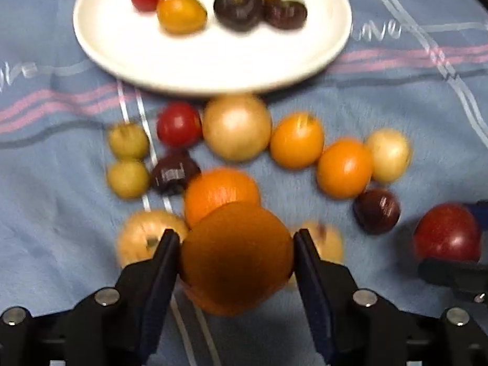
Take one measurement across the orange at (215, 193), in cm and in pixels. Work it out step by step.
True size ≈ 4.1 cm
Edge pixels: (184, 204), (254, 181)
Size in pixels = sqrt((254 - 184)^2 + (204 - 181)^2) = 74 px
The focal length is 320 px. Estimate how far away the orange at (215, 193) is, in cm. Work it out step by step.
Distance from the camera = focal length * true size / size in pixels = 320 * 4.1 / 74 = 17.7 cm
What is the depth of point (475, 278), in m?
0.112
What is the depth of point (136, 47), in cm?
26.0
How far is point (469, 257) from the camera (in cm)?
12.8
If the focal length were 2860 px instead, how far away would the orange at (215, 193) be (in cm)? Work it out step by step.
Distance from the camera = focal length * true size / size in pixels = 2860 * 4.1 / 74 = 158.5 cm
